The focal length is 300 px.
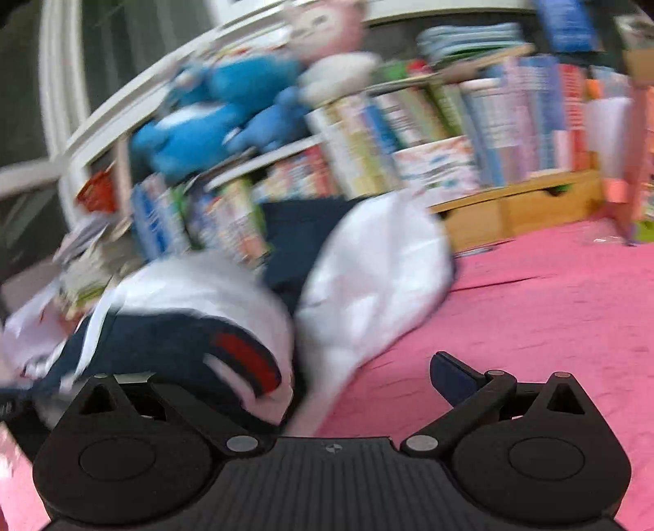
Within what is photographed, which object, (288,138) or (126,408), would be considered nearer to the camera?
(126,408)

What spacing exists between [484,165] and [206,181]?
468 millimetres

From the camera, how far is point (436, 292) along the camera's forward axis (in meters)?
0.291

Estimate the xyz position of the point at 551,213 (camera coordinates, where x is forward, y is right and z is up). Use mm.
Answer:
(403, 357, 114)

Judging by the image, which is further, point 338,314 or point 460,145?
point 460,145

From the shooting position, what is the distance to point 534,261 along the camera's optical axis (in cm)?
36.9

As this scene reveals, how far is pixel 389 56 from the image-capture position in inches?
19.97

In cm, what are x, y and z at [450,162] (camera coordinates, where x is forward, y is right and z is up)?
(41.2, 17.4, 18.0)

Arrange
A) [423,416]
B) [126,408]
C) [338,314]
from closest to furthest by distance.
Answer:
[126,408] < [423,416] < [338,314]

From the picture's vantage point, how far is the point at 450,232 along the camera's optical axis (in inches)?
17.42

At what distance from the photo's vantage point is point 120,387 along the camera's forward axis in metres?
0.071

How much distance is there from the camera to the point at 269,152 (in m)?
0.467

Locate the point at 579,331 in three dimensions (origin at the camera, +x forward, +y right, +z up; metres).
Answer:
(0.221, 0.236, -0.047)

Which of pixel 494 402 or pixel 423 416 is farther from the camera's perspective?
pixel 423 416

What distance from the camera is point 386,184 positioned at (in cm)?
49.6

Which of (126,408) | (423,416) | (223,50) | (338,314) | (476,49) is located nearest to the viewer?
(126,408)

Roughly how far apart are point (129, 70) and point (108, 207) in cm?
54.7

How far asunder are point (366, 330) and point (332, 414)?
0.082m

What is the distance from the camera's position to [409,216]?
277 millimetres

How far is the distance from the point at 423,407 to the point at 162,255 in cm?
48.7

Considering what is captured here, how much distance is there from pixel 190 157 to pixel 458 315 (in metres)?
0.476

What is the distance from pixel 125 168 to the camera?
17.19 inches

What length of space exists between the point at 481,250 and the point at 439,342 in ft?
0.721
